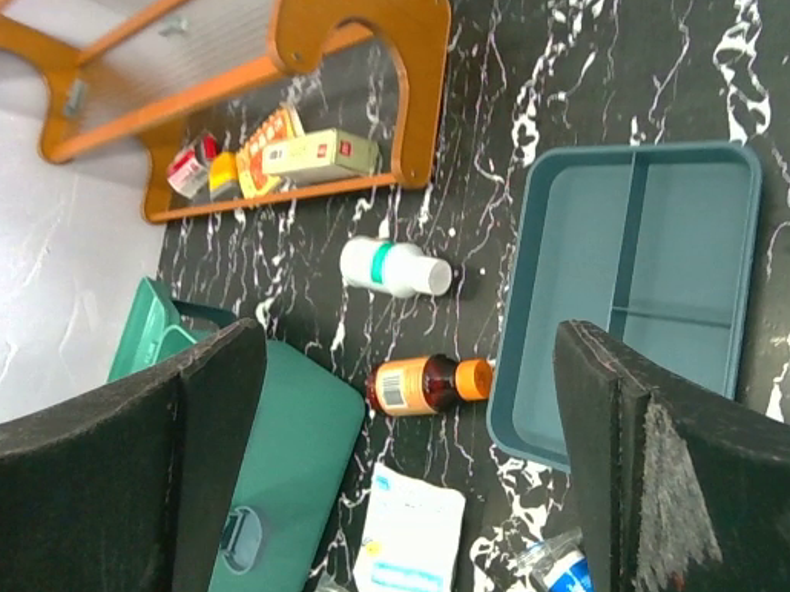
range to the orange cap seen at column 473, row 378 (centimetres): 42.8
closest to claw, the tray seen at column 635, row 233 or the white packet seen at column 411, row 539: tray
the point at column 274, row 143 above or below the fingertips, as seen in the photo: above
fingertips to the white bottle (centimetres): 33.7
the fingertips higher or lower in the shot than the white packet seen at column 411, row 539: higher
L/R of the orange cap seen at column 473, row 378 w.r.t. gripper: right
